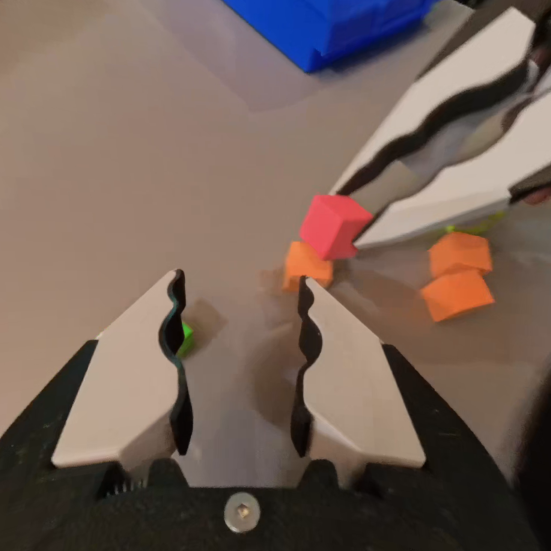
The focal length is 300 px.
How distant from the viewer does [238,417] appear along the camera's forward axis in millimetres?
172

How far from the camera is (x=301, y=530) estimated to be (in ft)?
0.146

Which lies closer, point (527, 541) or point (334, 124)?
point (527, 541)

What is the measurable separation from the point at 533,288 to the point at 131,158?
328 mm

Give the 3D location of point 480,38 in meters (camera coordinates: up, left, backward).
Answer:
(0.102, -0.088, -0.155)

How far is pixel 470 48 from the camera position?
0.510ft

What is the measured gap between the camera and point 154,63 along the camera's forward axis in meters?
0.296

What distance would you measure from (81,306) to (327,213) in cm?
16.3

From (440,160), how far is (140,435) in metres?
0.207

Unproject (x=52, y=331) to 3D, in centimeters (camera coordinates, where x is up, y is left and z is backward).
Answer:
(-3.6, 14.1, -17.4)

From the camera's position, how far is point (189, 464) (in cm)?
15.5

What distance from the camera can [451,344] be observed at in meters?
0.217

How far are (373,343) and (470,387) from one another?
0.517 ft

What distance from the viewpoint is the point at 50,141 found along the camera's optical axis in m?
0.238

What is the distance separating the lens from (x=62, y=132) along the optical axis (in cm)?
24.4

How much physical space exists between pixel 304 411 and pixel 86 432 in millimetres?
50

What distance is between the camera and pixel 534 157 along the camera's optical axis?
0.435 feet

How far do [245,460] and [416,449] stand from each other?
0.425 feet

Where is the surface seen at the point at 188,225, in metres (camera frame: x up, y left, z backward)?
(0.035, 0.067, -0.225)
